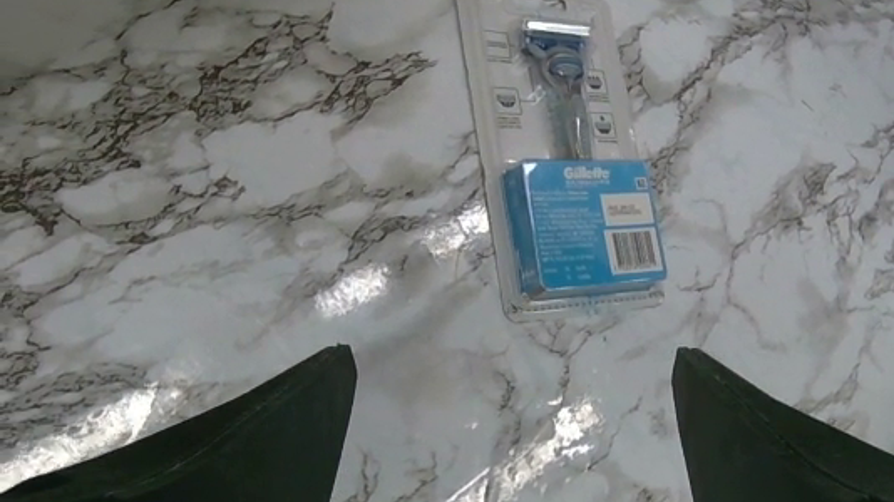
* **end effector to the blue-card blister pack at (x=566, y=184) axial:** 7.1 in
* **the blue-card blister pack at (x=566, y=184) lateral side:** right
